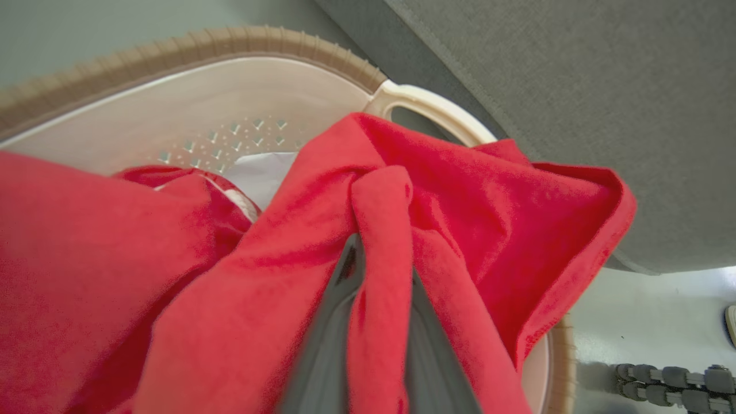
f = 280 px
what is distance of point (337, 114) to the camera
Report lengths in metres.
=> 0.159 metres
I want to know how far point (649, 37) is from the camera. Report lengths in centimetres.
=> 15.0 centimetres
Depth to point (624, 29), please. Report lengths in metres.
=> 0.153 metres
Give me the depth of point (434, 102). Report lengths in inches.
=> 5.0 inches
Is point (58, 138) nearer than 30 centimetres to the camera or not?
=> yes
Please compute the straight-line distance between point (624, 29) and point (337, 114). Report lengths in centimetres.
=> 17.5 centimetres
